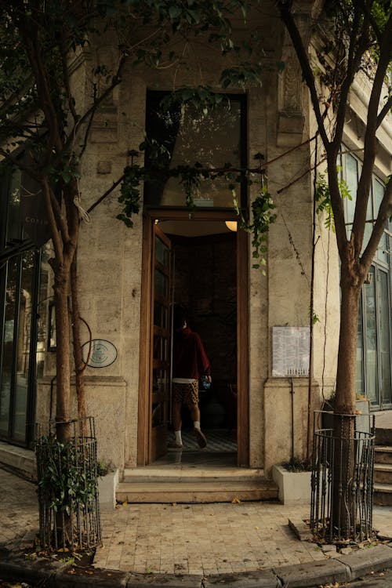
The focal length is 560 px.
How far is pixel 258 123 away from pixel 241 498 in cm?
464

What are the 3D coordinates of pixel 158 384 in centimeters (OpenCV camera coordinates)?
(-51, 124, 762)

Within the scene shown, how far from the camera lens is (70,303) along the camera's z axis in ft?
22.4

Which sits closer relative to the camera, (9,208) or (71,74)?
(71,74)

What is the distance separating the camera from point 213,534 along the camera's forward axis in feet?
16.7

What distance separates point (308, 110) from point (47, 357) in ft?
15.4

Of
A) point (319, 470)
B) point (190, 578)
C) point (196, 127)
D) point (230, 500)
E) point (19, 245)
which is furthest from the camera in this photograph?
point (19, 245)

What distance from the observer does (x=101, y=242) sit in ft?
22.7

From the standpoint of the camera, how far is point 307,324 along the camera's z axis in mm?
6855

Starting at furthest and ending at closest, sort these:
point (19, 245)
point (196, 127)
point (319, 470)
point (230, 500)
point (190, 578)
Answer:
point (19, 245), point (196, 127), point (230, 500), point (319, 470), point (190, 578)

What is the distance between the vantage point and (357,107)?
353 inches

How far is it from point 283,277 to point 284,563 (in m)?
3.45

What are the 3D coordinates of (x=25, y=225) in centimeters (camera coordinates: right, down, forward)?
(-243, -98, 794)

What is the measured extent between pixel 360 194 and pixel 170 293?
4.61 m

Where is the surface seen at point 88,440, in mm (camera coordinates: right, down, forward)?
(-1226, 1675, 6379)

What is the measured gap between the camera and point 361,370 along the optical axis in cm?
880

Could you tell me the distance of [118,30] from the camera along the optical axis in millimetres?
6051

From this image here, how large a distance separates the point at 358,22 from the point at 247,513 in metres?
5.07

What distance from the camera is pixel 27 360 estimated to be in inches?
343

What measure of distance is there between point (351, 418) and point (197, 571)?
1.85 m

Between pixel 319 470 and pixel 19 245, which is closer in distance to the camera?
pixel 319 470

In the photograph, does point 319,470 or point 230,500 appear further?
point 230,500

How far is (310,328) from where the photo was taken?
22.3 ft
